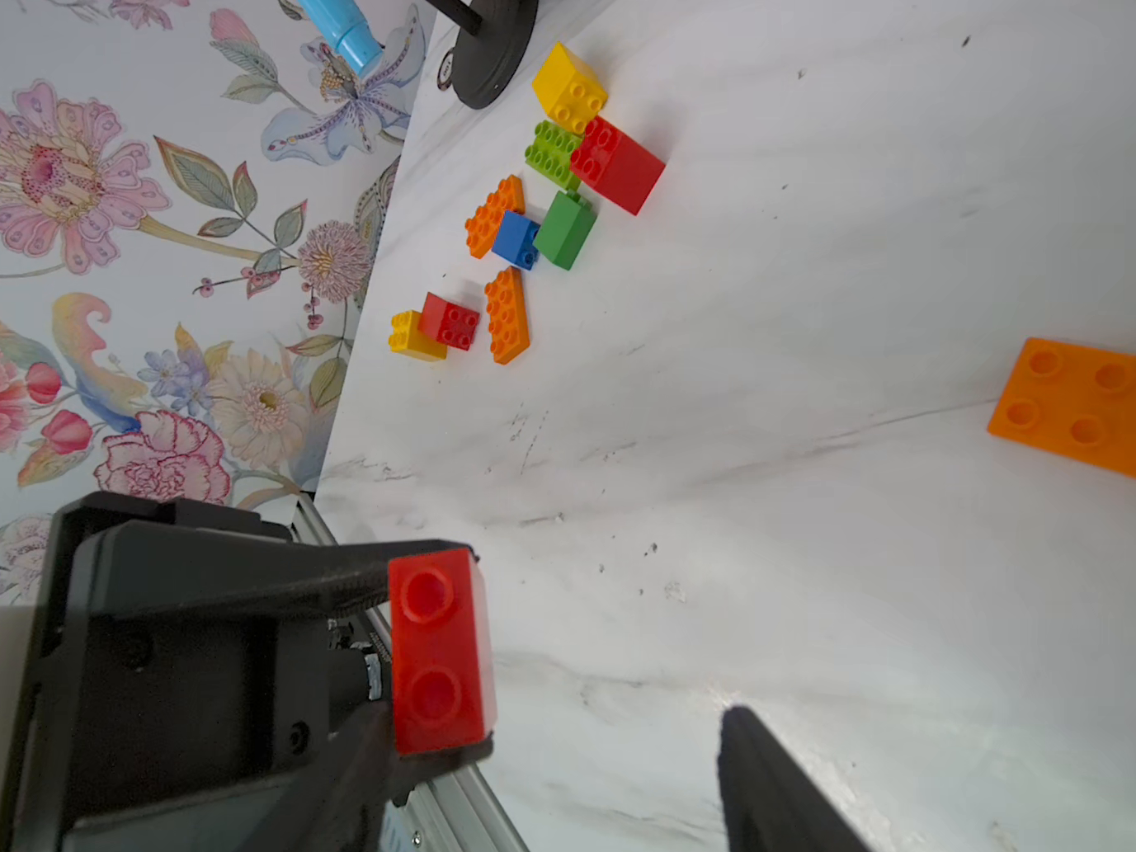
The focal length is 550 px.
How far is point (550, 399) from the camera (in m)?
0.37
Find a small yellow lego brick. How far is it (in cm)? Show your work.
Location: (567, 87)
Opposite edges: (540, 70), (598, 112)
Span in the image = sqrt((598 - 540)^2 + (112 - 70)^2) = 72 px
Real span: about 4.8 cm
Distance = focal length * real span / span in the image = 550 * 4.8 / 72 = 36.7 cm
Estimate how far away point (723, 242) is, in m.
0.28
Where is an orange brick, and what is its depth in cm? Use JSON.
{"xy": [1111, 410], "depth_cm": 16.3}
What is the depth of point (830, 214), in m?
0.24
